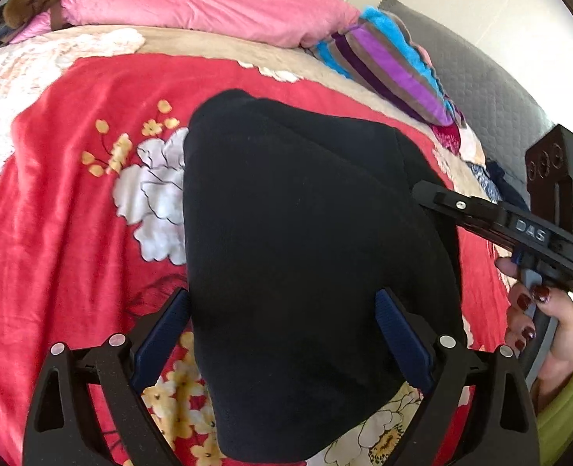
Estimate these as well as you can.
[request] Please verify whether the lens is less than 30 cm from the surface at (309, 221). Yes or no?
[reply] Yes.
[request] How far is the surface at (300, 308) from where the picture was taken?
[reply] That's 10.8 cm.
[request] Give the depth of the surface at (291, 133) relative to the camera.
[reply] Looks like 15.2 cm.
